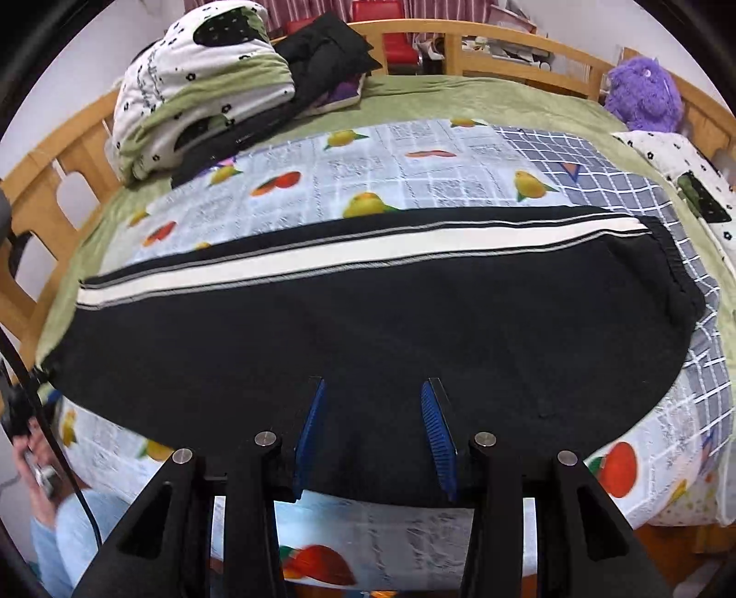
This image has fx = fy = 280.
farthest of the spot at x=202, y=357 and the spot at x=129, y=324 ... the spot at x=129, y=324
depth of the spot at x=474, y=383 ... 19.7 cm
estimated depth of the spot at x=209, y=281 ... 29.7 cm
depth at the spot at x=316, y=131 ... 52.5 cm
